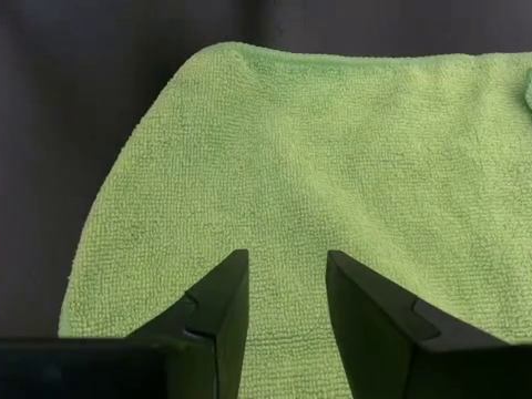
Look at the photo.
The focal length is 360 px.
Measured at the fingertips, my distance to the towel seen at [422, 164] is 10.6 cm.
